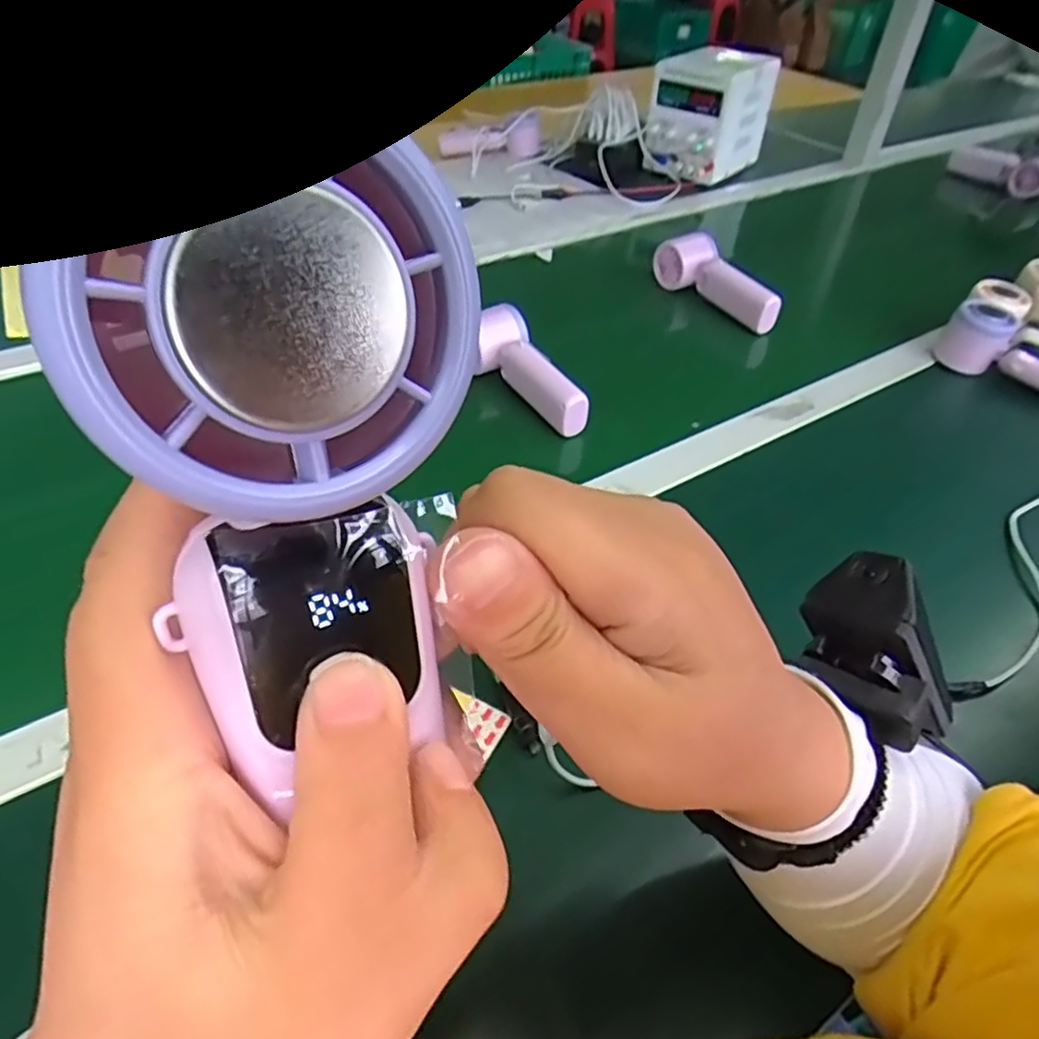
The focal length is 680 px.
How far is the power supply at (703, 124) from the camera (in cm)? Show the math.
Edges: (711, 45), (711, 187)
Real size ≈ 23.1 cm
Size in the image = 187 - 45 = 142 px
Depth = focal length * real size / size in the image = 680 * 23.1 / 142 = 110.6 cm
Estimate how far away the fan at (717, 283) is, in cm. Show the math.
Edges: (656, 248), (780, 310)
Real size ≈ 16.0 cm
Size in the image = sqrt((780 - 656)^2 + (310 - 248)^2) = 139 px
Depth = focal length * real size / size in the image = 680 * 16.0 / 139 = 78.3 cm
